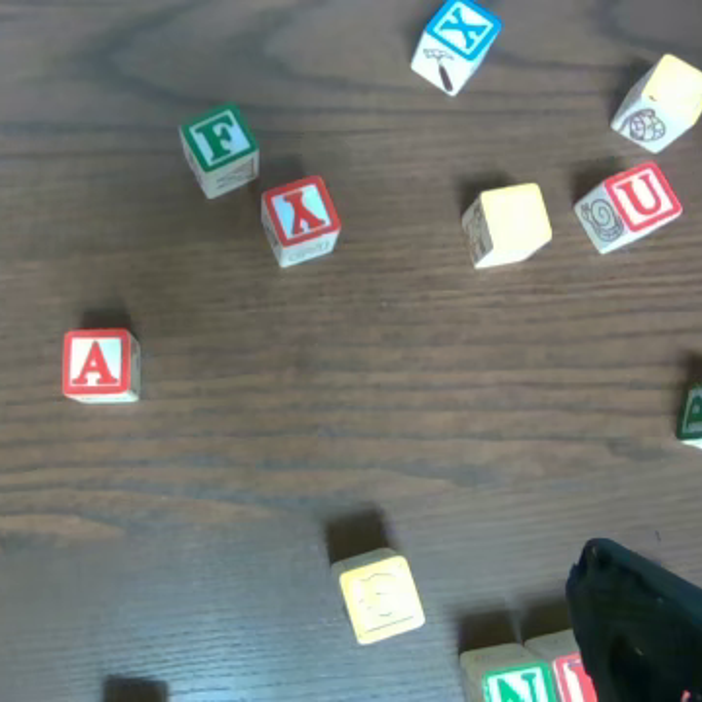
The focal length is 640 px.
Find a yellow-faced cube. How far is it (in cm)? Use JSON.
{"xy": [375, 574], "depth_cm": 27.0}
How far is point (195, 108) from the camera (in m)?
0.344
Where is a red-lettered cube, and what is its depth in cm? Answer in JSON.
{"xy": [102, 371], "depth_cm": 28.4}
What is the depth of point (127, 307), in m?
0.322
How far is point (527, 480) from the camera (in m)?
0.309
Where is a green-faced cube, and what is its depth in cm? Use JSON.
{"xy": [219, 139], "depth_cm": 30.7}
